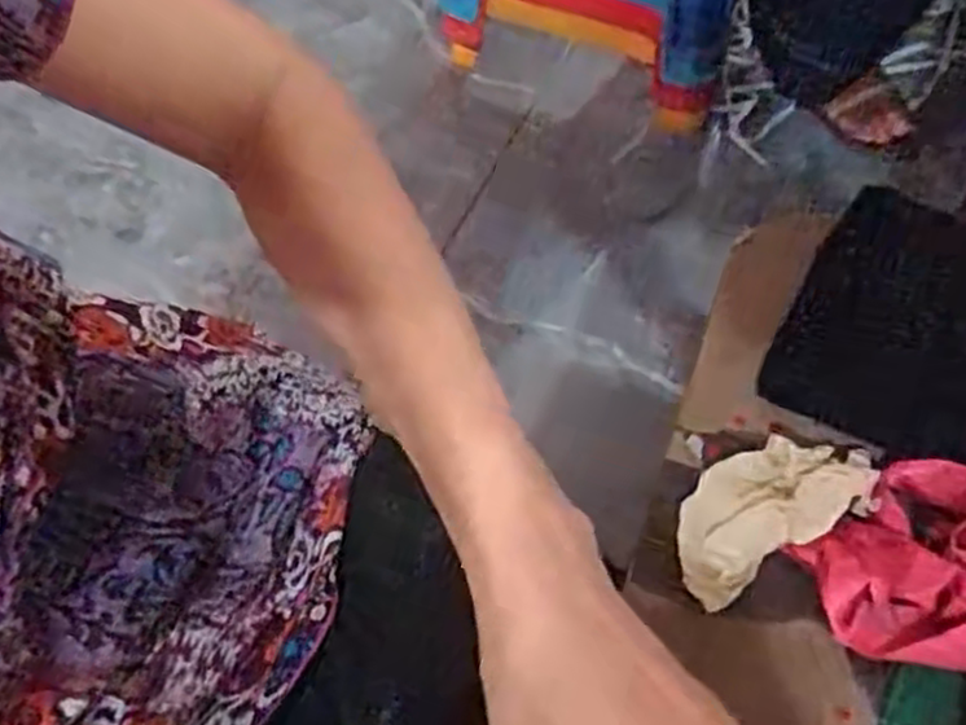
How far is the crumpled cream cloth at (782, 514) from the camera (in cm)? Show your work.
Endpoints: (682, 582), (865, 451)
Real size ≈ 9.1 cm
Size in the image = √((865 − 682)² + (582 − 451)²) = 225 px
Focal length ≈ 900 px
Depth = focal length × real size ÷ size in the image = 900 × 9.1 ÷ 225 = 36.4 cm
